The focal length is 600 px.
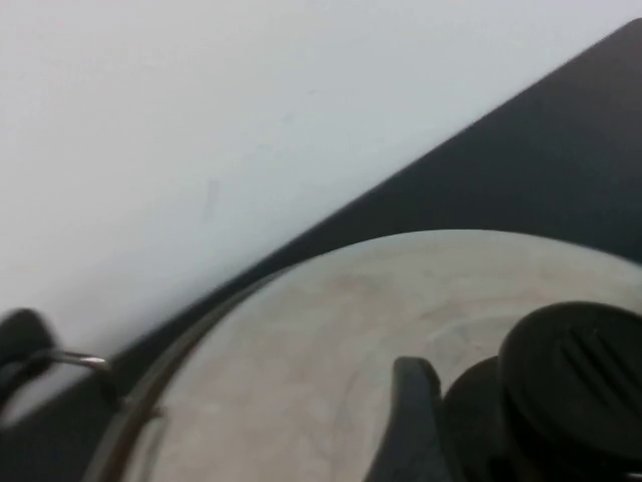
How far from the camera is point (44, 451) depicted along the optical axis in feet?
1.264

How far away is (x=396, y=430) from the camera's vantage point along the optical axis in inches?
3.35

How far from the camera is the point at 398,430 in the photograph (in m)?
0.085

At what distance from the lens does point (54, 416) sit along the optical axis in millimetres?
405

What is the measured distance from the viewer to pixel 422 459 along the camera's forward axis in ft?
0.249

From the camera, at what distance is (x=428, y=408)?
0.292 feet

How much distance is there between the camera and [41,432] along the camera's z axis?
39.6 centimetres

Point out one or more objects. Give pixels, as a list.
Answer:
- knob [576,378]

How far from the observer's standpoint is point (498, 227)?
1.758 feet
